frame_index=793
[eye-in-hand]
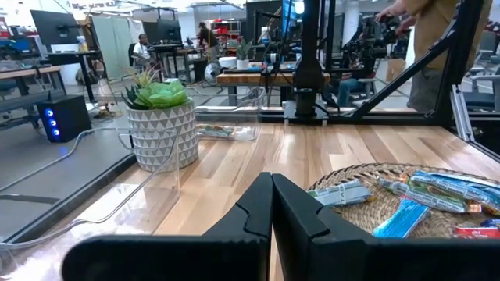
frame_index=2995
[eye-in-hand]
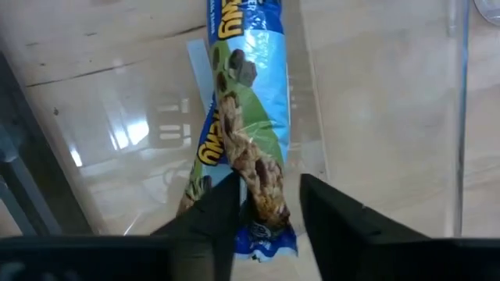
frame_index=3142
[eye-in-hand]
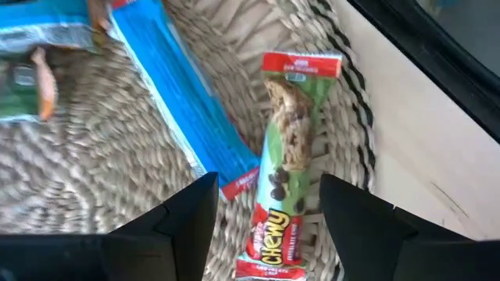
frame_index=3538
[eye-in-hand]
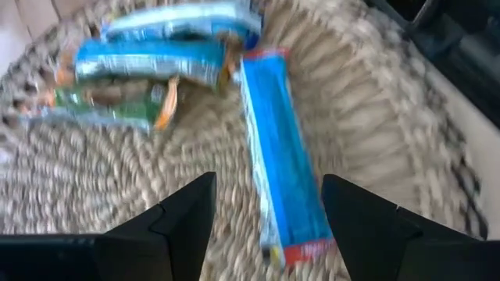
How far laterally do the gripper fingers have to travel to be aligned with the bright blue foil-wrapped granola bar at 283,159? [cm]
0.7 cm to the right

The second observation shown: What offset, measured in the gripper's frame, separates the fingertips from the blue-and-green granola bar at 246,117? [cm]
1.2 cm to the left, 3.3 cm up, 1.0 cm back

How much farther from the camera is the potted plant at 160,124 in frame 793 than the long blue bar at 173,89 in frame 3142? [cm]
33.2 cm

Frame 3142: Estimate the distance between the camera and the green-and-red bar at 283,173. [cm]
roughly 13.1 cm

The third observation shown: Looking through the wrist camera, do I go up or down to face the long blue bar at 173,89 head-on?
up

